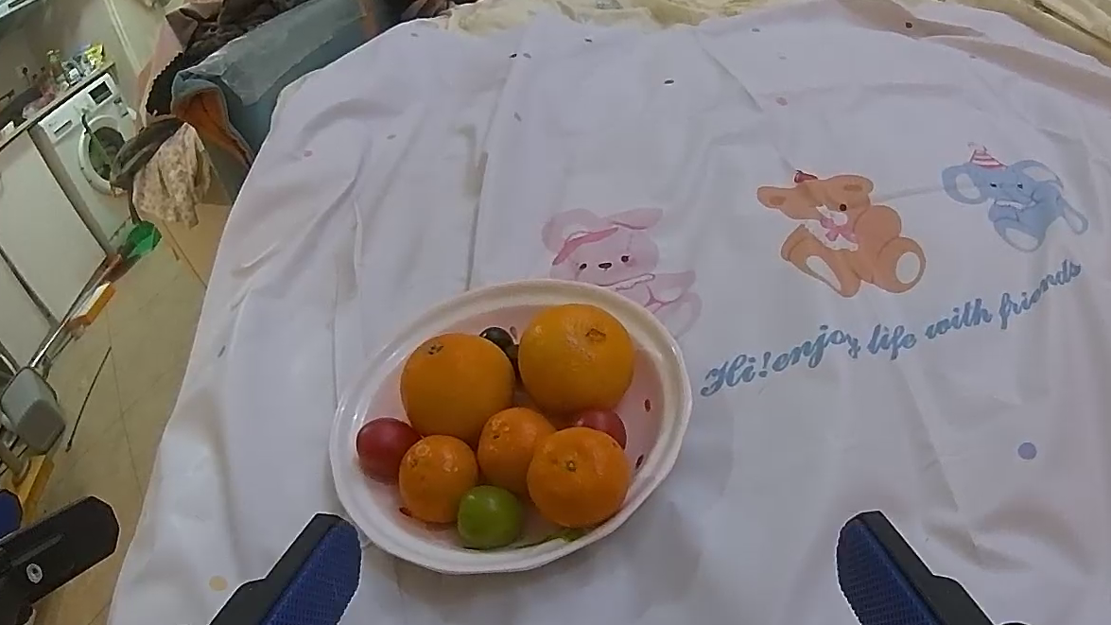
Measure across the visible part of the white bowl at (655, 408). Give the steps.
True span ≈ 19.5 cm
Edge pixels: (341, 498), (680, 354)
Span in the image = √((680 − 341)² + (498 − 354)²) = 368 px
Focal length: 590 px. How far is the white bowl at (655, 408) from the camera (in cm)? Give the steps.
Depth = focal length × true span / span in the image = 590 × 19.5 / 368 = 31.3 cm
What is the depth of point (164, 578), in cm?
24.6
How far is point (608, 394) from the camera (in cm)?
29.8
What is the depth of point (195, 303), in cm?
147.3
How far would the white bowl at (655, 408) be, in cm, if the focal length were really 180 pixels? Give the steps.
Depth = focal length × true span / span in the image = 180 × 19.5 / 368 = 9.5 cm
